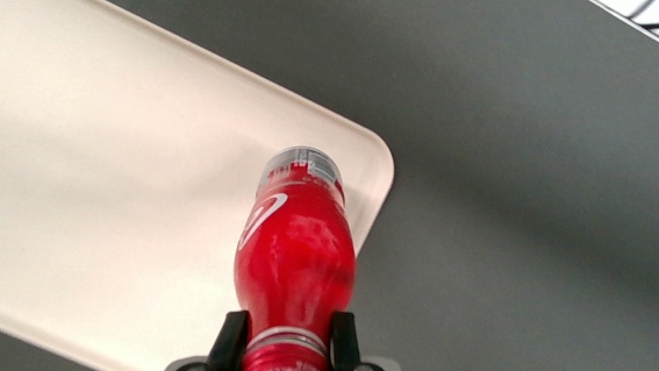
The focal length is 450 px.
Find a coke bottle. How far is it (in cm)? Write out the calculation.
Location: (292, 255)
Endpoints: (236, 294), (344, 308)
Size in pixels = sqrt((344 - 236)^2 + (308 - 294)^2) = 109 px
Actual size ≈ 3.8 cm
Distance from the camera = focal length * actual size / size in pixels = 450 * 3.8 / 109 = 15.7 cm
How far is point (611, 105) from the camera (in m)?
0.395
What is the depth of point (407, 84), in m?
0.376
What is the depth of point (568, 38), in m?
0.386
